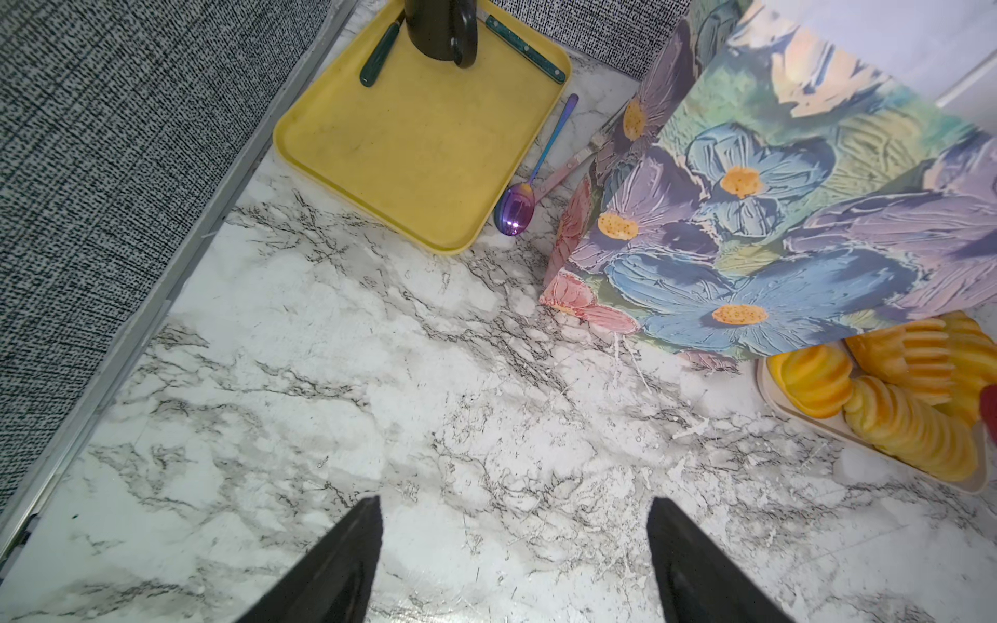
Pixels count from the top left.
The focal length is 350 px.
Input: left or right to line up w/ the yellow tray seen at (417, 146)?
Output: For alignment with the yellow tray seen at (417, 146), the direction of travel is left.
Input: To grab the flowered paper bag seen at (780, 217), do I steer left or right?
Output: The lateral correction needed for the flowered paper bag seen at (780, 217) is to the right.
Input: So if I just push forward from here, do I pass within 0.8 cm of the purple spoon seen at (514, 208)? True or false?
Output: False.
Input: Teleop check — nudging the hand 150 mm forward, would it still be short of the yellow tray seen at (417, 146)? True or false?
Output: True.
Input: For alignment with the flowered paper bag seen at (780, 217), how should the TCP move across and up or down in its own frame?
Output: In the tool frame, pointing the fingers straight at the flowered paper bag seen at (780, 217) calls for a shift of 139 mm to the right and 51 mm up.
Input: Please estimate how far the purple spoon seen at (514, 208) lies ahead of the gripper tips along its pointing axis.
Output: Along the gripper's pointing direction, the purple spoon seen at (514, 208) lies ahead of the fingertips by 312 mm.
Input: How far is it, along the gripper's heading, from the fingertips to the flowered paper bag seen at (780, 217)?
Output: Depth-wise, along the approach, the flowered paper bag seen at (780, 217) lies in front of the fingers by 118 mm.
